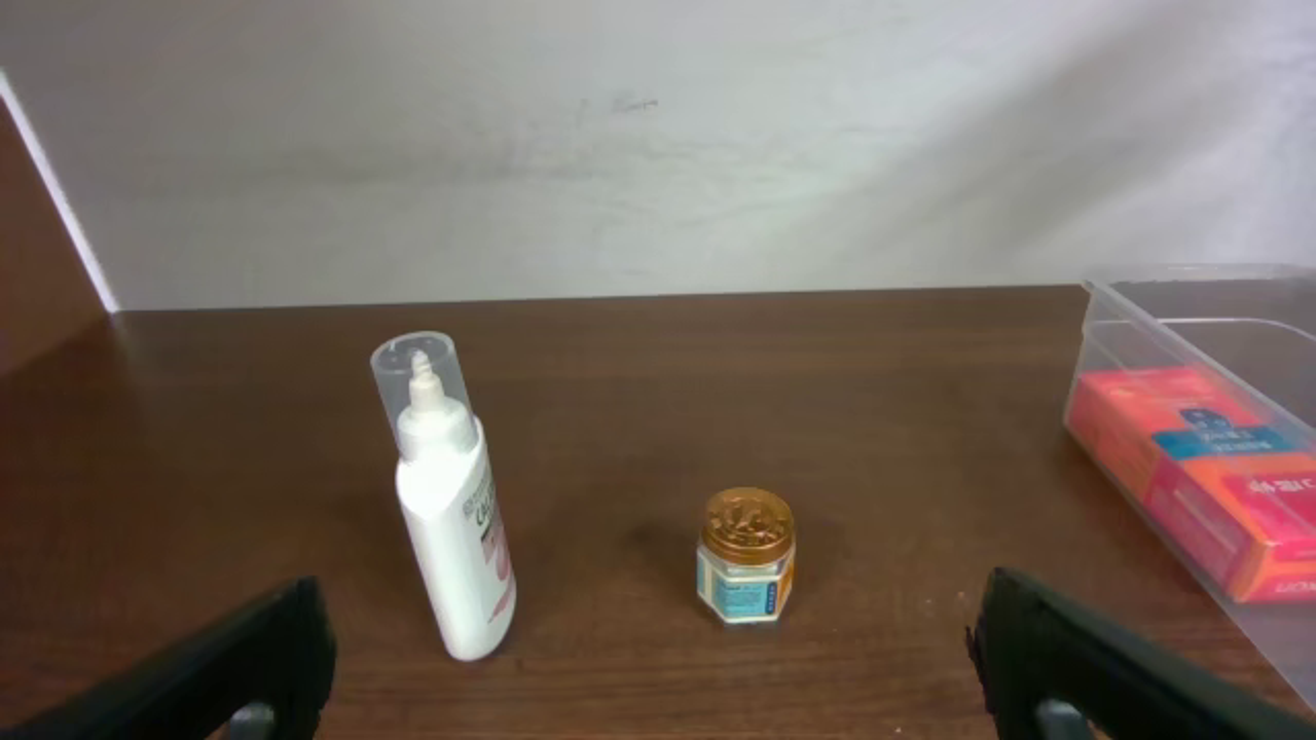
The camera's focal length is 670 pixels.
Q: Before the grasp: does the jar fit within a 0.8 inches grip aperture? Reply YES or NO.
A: NO
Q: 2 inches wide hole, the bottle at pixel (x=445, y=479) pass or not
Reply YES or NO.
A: YES
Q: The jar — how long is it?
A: It measures roughly 2.3 inches.
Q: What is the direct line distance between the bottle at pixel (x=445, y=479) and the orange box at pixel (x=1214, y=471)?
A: The distance is about 13.2 inches.
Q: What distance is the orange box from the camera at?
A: About 11.8 inches from the camera.
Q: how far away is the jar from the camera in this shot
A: Roughly 11.0 inches.
